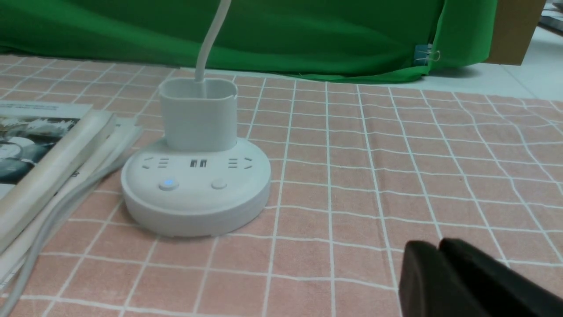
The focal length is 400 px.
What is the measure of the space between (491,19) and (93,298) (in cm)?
62.3

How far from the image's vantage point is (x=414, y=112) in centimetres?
53.9

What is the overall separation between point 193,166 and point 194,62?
312 mm

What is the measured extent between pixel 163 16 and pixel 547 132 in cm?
55.7

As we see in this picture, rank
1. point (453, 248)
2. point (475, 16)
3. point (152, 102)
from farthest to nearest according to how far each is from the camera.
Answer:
point (475, 16) → point (152, 102) → point (453, 248)

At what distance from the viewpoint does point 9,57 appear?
23.85 inches

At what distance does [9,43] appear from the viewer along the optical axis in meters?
0.610

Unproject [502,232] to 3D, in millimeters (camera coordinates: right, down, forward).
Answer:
(189, 59, 356)

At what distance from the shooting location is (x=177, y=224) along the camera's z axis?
319 millimetres

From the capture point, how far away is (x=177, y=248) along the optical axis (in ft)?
1.045

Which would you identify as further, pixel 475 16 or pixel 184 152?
pixel 475 16

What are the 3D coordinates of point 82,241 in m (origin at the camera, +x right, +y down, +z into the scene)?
(-0.163, 0.060, 0.316)

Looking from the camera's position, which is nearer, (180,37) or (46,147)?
(46,147)

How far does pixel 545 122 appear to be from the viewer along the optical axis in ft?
1.757

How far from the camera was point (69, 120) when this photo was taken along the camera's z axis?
393 mm

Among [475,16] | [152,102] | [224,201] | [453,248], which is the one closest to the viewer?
[453,248]

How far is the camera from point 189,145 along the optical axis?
378 millimetres

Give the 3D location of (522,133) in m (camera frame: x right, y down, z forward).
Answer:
(0.293, -0.041, 0.506)

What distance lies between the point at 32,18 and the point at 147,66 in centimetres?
17.4

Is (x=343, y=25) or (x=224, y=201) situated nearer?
(x=224, y=201)

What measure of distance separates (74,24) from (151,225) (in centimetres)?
42.4

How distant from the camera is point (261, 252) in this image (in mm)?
321

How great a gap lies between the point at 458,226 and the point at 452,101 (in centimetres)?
27.2
